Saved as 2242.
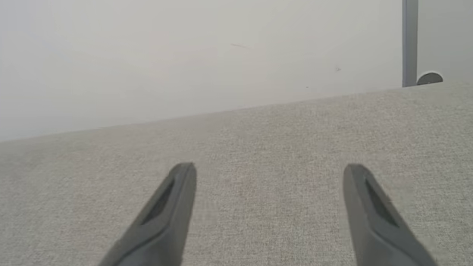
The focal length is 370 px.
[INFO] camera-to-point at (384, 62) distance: 565 millimeters
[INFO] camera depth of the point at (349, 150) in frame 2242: 307 millimeters
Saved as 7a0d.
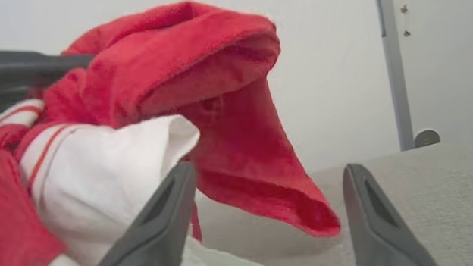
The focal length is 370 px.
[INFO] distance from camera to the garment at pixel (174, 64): 162 millimeters
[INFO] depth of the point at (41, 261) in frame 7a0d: 155 millimeters
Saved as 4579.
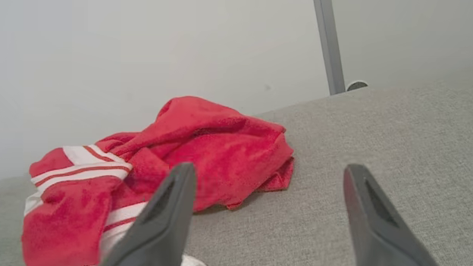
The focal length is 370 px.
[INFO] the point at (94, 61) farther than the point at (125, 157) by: 301 millimeters
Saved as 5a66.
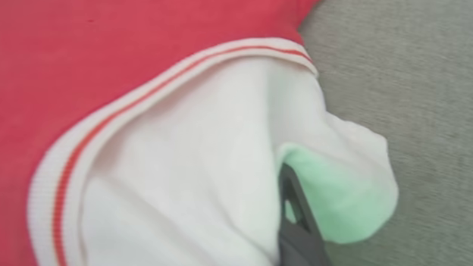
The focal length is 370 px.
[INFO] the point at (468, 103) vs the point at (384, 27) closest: the point at (468, 103)
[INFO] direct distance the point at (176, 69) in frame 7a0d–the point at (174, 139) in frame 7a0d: 40 millimeters
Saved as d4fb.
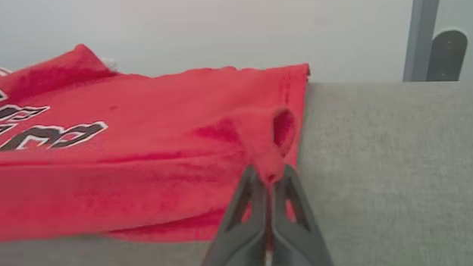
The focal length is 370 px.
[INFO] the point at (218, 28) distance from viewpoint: 464 millimeters
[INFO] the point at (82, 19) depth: 492 millimeters
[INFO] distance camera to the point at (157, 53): 510 millimeters
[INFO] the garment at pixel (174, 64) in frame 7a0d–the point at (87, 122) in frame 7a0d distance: 55 millimeters
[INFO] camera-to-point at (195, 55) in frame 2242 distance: 598 millimeters
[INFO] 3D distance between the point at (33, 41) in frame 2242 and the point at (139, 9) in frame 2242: 191 millimeters
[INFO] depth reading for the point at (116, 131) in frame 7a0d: 147 millimeters
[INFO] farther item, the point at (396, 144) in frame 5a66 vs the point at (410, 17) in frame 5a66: the point at (410, 17) in frame 5a66
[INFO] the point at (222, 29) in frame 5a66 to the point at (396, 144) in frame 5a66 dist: 105 millimeters
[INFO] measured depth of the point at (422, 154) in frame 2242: 281 millimeters
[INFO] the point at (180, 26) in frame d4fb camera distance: 472 millimeters
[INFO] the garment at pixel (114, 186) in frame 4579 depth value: 262 millimeters
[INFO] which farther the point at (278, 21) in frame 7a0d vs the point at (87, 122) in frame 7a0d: the point at (278, 21) in frame 7a0d
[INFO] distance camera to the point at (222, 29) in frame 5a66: 193 millimeters
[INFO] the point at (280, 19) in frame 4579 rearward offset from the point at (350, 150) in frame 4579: 258 millimeters
